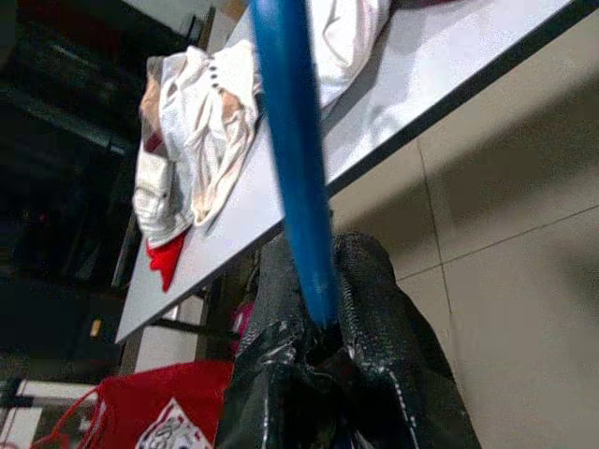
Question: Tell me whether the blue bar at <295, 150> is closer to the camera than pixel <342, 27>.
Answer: yes

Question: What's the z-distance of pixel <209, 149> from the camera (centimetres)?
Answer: 57.6 centimetres

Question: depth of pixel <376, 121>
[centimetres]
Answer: 32.8 centimetres

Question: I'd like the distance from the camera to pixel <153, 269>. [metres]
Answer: 0.688 metres

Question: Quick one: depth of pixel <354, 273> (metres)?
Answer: 0.072 metres

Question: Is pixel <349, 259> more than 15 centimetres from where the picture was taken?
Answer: no

